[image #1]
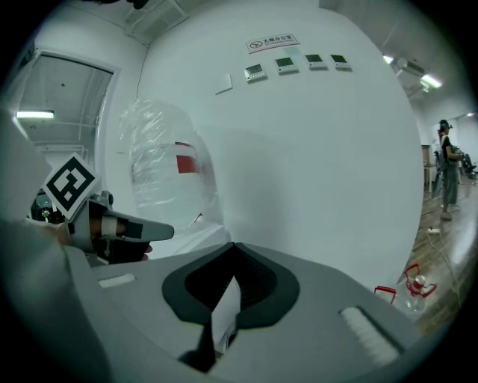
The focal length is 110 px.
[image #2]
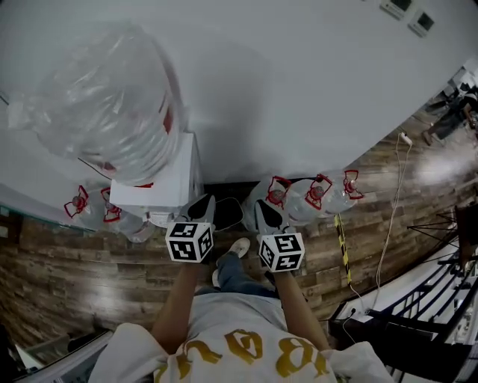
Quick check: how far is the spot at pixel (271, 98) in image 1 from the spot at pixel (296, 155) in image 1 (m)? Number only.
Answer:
0.237
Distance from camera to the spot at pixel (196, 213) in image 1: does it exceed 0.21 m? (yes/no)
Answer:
yes
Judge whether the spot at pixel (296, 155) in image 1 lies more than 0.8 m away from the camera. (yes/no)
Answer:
no
